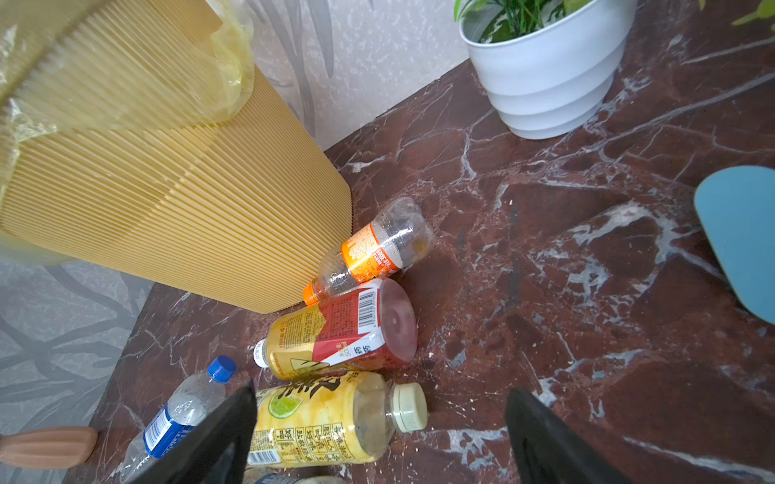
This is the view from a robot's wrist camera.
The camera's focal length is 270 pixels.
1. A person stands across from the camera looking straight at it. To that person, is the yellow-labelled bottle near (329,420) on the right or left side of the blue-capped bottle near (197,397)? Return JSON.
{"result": "left"}
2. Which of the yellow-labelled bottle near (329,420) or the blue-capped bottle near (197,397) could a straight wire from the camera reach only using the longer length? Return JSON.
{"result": "the blue-capped bottle"}
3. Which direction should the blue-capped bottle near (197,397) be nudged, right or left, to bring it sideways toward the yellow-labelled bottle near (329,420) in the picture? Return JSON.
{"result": "right"}
